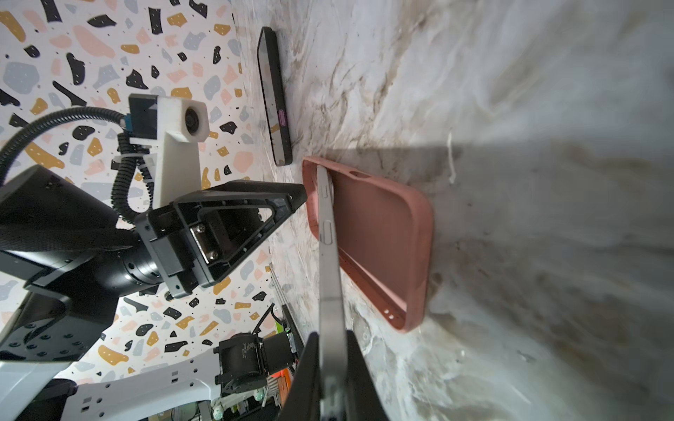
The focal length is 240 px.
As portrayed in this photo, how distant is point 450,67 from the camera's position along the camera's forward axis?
8.5 cm

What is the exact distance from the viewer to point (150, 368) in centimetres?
69.2

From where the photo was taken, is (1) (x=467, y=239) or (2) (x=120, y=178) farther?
(2) (x=120, y=178)

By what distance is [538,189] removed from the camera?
66 millimetres

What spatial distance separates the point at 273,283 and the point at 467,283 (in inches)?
27.96

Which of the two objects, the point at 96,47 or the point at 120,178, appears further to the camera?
the point at 96,47

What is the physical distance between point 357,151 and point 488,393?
126mm

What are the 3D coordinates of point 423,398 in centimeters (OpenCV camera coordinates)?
(5.0, 9.8, 13.1)

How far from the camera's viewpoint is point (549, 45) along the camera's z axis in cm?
5.9

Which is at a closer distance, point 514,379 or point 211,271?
point 514,379

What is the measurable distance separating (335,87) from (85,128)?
2.293 feet

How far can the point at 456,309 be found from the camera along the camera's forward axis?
10.0 cm

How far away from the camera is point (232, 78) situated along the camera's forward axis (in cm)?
64.5

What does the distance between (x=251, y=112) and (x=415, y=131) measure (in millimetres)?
537

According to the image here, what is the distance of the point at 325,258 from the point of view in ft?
0.299

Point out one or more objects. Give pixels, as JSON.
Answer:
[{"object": "phone", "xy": [329, 255]}]

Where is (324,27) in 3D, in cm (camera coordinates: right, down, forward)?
(-0.6, -11.8, 16.5)

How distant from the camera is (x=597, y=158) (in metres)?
0.055
